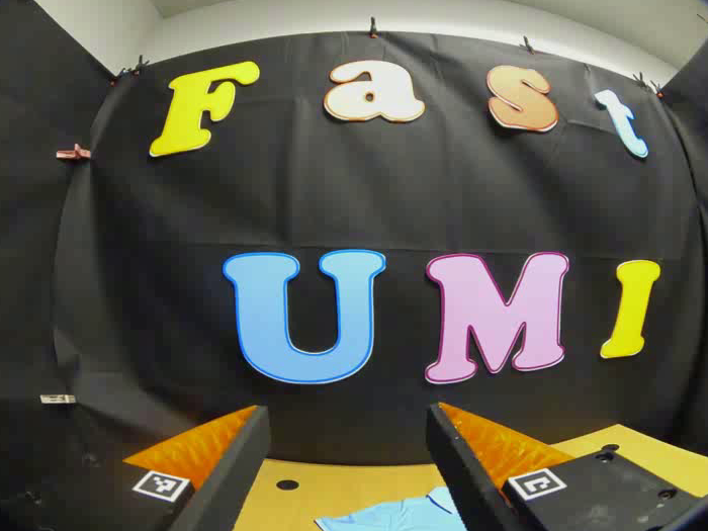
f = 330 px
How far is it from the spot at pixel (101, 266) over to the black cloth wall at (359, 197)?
about 69.1 centimeters
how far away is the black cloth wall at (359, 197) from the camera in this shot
about 66.4 centimeters
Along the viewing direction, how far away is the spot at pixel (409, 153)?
about 66.9 centimeters
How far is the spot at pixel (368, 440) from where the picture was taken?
about 63.1 centimeters
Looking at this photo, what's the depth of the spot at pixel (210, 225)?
about 66.3 centimeters
